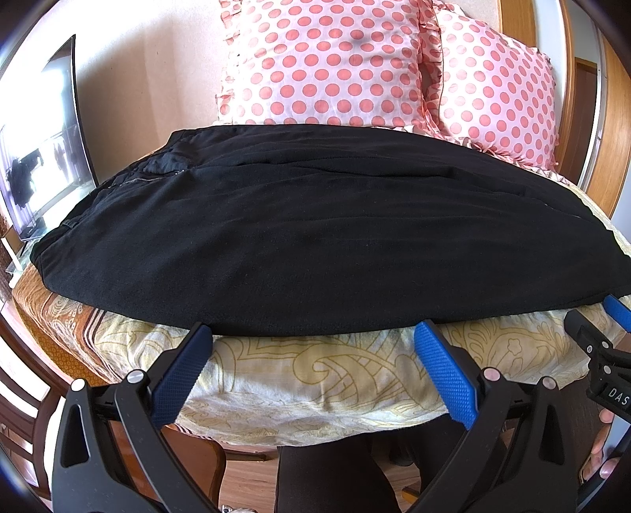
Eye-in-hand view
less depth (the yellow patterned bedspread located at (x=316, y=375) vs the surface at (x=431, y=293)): yellow patterned bedspread located at (x=316, y=375)
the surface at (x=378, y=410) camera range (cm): 10.3
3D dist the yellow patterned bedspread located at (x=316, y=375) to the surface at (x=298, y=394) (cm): 1.2
